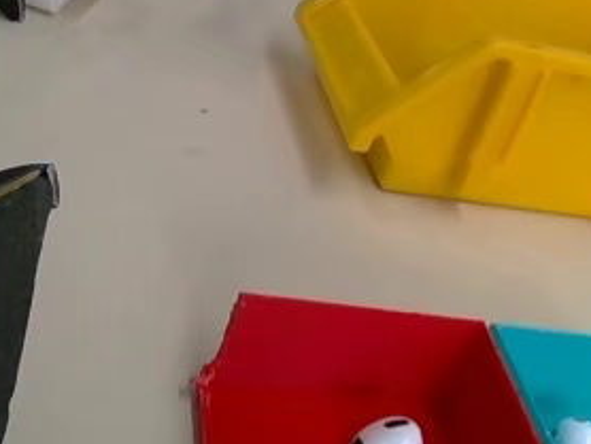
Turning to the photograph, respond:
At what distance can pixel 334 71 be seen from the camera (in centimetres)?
36.9

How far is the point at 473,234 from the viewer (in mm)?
348

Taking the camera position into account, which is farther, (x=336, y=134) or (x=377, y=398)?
(x=336, y=134)

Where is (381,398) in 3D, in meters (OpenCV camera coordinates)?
(0.026, 0.052, 0.254)

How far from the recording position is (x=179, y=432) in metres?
0.227

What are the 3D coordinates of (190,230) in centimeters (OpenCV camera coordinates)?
(-3.7, 0.3, 29.7)

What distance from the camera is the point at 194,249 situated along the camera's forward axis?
28.9 cm

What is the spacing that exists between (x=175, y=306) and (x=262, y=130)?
0.408 ft

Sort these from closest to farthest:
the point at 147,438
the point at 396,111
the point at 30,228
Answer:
1. the point at 30,228
2. the point at 147,438
3. the point at 396,111

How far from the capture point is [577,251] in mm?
361

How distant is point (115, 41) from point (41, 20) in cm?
3.6

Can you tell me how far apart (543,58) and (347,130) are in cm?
8.1

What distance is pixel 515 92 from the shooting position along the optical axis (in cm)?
32.5

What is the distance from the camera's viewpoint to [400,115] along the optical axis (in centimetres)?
32.2

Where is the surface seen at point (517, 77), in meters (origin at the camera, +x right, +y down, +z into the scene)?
(0.086, -0.056, 0.319)

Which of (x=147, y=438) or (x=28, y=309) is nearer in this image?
(x=28, y=309)

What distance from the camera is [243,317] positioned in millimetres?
229

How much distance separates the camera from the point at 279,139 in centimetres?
36.4

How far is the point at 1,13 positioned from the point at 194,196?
0.477ft

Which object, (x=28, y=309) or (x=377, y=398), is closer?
(x=28, y=309)

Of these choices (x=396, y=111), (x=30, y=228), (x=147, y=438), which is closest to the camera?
(x=30, y=228)

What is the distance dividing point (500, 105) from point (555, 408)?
12.0 centimetres

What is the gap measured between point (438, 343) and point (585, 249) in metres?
0.147
